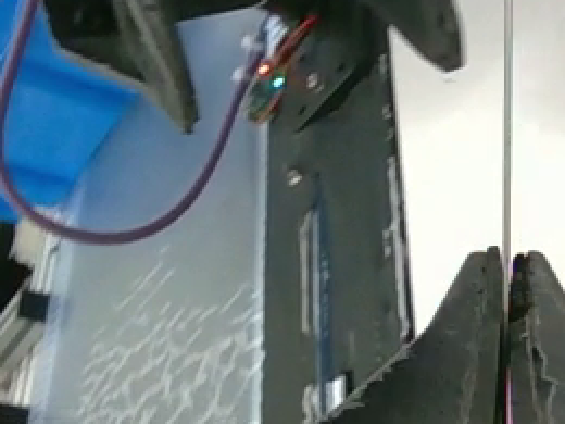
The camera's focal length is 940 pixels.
Input: Tell me how much more distant the point at (140, 275) is than the point at (300, 314). Report lengths in mm. No need to be exact. Number only.
Output: 246
Input: I want to know how far the point at (222, 29) is from the camera. Report lengths in mm. No need to be exact. Number only.
Output: 739
Input: If I'm looking through this camera, how far away is the point at (198, 31) in mm? No need to be exact. Number only.
Output: 791
Input: Depth estimate for the point at (164, 255), please. Report lengths in mm. No need to be exact. Number only.
Output: 680
Input: Quick one: the point at (83, 77) or the point at (418, 198), which is farther out from the camera?
Output: point at (83, 77)
